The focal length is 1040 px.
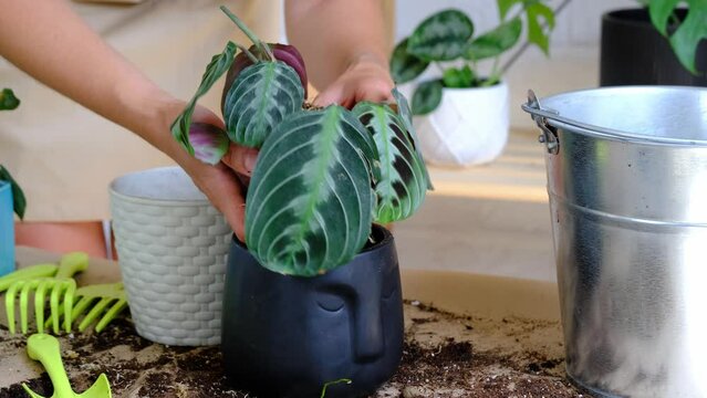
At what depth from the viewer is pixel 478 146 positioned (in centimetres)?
221

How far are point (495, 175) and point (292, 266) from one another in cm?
160

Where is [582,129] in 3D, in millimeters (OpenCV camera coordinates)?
(171, -52, 776)

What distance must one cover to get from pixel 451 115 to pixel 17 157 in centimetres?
100

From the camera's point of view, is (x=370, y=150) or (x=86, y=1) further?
(x=86, y=1)

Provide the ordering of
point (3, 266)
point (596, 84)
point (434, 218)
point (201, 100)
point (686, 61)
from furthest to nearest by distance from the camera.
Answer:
point (596, 84)
point (434, 218)
point (686, 61)
point (201, 100)
point (3, 266)

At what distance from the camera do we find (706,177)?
2.43 feet

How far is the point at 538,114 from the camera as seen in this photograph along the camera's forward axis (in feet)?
2.63

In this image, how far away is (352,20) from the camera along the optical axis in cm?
106

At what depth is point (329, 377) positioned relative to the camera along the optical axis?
78 cm

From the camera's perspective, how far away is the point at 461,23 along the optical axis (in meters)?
2.01

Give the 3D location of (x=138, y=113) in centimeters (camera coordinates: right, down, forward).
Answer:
(-18, -7, 85)

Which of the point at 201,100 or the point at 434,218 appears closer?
the point at 201,100

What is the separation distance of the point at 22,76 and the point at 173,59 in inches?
7.9

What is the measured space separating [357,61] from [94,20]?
0.57m

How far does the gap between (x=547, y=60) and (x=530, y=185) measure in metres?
0.50

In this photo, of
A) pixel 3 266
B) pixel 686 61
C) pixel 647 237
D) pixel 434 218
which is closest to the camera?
pixel 647 237

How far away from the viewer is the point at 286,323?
30.5 inches

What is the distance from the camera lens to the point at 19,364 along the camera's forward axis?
0.89 metres

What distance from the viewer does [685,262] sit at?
30.1 inches

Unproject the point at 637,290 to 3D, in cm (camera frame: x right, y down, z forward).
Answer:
(21, 7, 78)

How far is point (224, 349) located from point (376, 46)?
0.35 metres

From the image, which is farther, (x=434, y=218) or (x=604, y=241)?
(x=434, y=218)
